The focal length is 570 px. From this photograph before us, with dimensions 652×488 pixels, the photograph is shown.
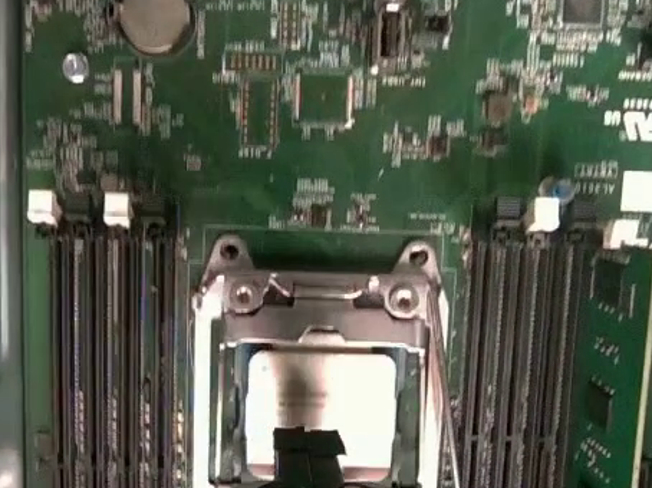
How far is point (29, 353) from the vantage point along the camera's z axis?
0.549 feet

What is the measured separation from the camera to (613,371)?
0.160 m

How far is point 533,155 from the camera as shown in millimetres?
175

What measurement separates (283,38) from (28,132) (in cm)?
8.1

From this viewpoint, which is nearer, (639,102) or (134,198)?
(134,198)

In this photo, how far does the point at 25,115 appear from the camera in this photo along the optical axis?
161 mm

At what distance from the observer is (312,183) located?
17.0cm

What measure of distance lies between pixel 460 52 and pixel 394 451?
0.121m

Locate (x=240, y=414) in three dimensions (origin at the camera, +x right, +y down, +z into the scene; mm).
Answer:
(-26, 52, 173)

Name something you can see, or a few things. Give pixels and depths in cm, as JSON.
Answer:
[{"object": "round coin battery", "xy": [154, 16], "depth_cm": 15.5}, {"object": "green motherboard", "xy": [319, 99], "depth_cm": 16.8}, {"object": "metal-framed socket", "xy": [316, 296], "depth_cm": 16.8}]

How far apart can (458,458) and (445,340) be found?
0.124ft

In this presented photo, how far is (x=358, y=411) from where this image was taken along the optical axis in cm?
17.0

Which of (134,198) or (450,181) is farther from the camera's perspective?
(450,181)

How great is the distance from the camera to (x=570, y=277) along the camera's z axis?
174 mm

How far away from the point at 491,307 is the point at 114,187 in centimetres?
11.8

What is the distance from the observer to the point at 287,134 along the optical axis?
16.8cm

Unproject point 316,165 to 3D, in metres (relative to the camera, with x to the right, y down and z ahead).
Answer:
(-0.003, -0.023, 0.170)
